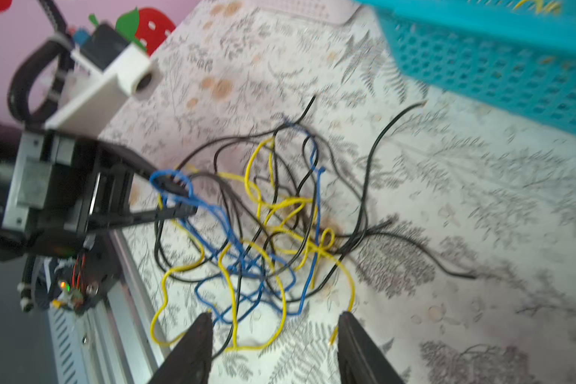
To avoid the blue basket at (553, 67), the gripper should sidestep left.
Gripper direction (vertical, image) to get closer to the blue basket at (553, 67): up.
